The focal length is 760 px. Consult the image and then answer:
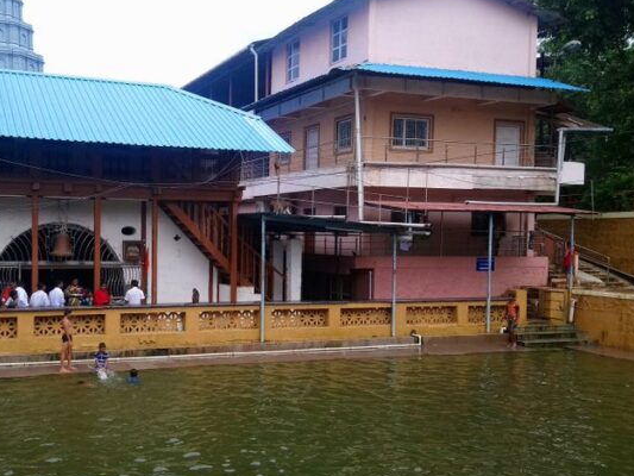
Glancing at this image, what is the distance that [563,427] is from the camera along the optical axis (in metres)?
13.4

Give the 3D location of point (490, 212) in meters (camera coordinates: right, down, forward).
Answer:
(5.00, -0.74, 23.12)

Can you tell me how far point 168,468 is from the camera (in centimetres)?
1030

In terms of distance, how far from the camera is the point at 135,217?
818 inches

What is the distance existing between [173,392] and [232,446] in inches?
144

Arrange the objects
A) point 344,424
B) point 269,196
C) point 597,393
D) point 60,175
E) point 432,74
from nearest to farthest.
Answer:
point 344,424 → point 597,393 → point 60,175 → point 432,74 → point 269,196

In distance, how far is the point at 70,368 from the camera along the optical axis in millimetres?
16193

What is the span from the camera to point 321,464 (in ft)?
35.2

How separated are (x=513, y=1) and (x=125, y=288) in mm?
17492

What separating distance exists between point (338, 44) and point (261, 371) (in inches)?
579

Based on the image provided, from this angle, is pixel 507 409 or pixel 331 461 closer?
pixel 331 461

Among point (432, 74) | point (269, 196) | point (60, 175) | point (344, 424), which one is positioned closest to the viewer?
point (344, 424)

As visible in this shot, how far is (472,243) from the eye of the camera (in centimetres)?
2778

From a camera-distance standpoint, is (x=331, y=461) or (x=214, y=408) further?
(x=214, y=408)

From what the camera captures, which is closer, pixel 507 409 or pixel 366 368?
pixel 507 409

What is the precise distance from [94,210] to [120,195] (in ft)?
2.69

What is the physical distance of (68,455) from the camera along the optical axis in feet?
34.6

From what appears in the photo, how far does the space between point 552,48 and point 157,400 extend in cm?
2496

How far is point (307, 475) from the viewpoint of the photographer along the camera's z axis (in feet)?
33.7

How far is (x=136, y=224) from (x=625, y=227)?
58.1ft

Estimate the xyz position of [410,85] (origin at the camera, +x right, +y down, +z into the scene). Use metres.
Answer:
(2.87, -4.78, 24.52)

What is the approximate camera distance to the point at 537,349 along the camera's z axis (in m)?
21.9

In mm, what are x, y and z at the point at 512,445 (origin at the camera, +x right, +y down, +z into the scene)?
(2968, 3208, 12155)
